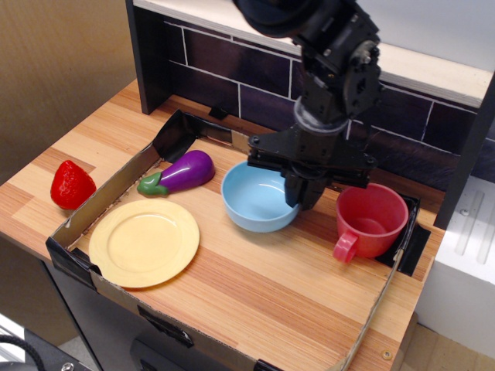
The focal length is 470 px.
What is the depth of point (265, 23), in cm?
21.5
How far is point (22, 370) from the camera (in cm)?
25.3
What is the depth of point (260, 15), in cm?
21.7
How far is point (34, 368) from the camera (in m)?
0.254
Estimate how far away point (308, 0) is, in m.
0.205
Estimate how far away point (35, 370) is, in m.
0.253
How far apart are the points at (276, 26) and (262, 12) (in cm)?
1.0
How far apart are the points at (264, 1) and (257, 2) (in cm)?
1.0
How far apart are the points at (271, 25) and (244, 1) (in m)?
0.021
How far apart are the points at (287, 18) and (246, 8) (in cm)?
2.4
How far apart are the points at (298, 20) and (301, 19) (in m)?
0.001
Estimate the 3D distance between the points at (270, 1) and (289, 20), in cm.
1.8
